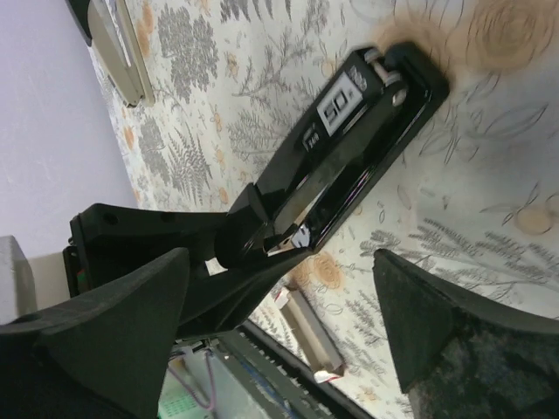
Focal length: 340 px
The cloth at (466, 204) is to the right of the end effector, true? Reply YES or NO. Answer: YES
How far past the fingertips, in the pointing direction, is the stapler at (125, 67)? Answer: about 323mm
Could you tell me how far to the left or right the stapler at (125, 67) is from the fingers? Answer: left 194mm
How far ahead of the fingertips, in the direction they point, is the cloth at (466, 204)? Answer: about 13mm
